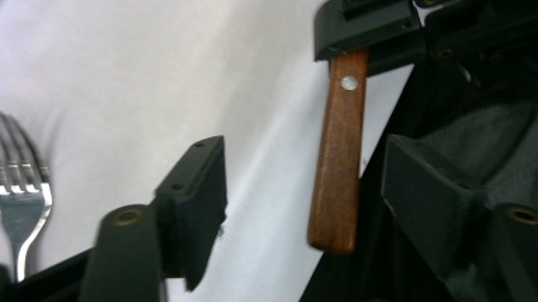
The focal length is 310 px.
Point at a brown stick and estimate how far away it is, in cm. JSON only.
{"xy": [335, 202], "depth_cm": 10.3}
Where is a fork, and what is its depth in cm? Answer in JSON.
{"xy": [20, 172], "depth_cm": 15.5}
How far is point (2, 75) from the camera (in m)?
0.16
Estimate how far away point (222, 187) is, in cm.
9.8
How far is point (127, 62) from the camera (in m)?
0.17
